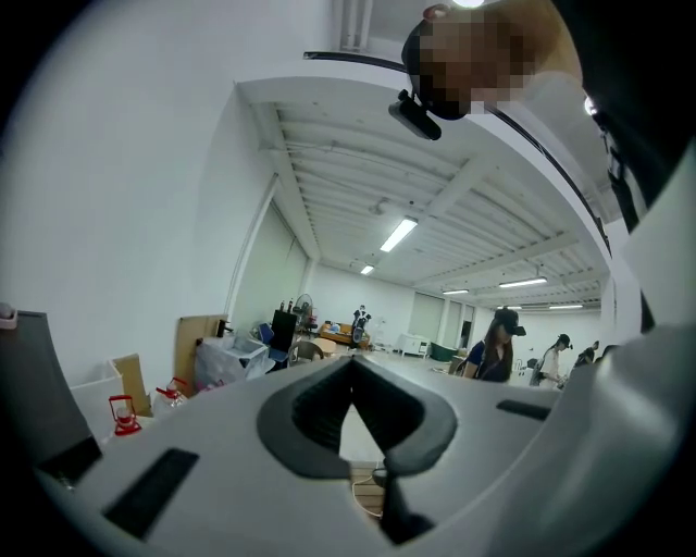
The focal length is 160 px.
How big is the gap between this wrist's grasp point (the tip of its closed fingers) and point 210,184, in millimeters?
1435

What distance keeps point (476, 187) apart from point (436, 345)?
570.0cm

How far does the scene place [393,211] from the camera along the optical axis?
227.6 cm

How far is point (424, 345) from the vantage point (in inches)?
217.95

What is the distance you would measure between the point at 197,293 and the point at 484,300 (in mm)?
7670

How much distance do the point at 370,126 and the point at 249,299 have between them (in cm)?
249.3

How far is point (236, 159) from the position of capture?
39.85 inches

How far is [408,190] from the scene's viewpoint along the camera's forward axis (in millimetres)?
1777

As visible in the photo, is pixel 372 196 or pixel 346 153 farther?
pixel 372 196

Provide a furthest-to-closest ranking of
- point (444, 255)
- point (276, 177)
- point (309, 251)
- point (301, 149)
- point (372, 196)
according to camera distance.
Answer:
point (309, 251)
point (444, 255)
point (372, 196)
point (276, 177)
point (301, 149)

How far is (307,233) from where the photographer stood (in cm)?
354.5

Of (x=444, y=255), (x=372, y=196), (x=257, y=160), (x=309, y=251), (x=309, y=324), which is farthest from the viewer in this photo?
(x=309, y=324)

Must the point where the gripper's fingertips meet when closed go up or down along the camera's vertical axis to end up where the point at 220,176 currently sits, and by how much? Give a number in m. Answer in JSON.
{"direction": "up", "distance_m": 0.800}

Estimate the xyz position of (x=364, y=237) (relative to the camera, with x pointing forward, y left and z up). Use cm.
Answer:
(340.6, -32.2, 82.8)

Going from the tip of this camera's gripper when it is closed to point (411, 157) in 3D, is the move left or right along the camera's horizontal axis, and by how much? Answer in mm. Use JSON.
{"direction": "right", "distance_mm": 580}

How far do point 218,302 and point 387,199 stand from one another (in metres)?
2.280

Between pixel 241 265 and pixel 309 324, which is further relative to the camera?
pixel 309 324

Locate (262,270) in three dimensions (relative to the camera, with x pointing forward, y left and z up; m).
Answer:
(2.360, 1.336, 0.101)

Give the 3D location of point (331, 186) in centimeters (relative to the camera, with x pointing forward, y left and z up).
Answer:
(205.4, 24.9, 122.1)

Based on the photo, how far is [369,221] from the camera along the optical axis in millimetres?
2720

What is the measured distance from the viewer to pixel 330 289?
552.7 cm

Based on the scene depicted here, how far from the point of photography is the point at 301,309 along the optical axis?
128.10 inches

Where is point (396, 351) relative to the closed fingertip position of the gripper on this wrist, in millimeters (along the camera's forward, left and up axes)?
(5374, -1667, -2641)

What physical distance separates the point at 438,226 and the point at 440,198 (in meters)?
0.781

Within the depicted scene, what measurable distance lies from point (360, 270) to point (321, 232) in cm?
215.5

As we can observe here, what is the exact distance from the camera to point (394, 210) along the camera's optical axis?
2.240m

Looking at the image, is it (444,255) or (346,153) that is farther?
(444,255)
